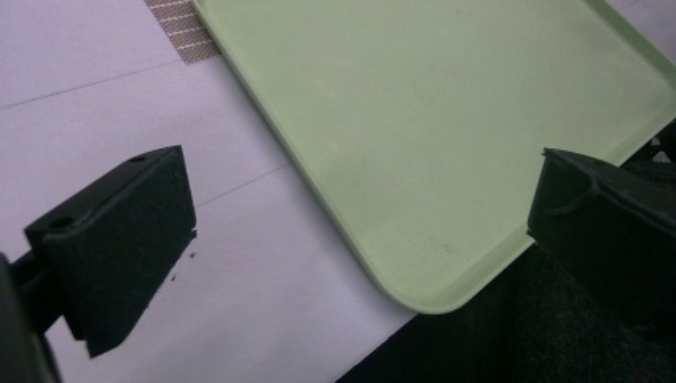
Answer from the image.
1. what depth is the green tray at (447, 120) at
About 237mm.
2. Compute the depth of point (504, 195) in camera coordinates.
Looks like 221mm.
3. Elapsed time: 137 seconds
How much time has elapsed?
137 seconds
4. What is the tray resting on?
The tray is resting on a surface covered with white paper.
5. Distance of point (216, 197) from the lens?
Roughly 178mm.
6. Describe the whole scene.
A pale green tray with rounded corners and a raised rim lies on a white, paper-like surface with visible seams or creases. Two dark gripper fingers reach in from the left and right, and a bit of brown woven material with light stripes shows near the top left. The area below the tray at the lower right is dark.
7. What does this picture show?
It shows an empty light green tray on a white surface, seen between the two dark fingers of an open gripper.
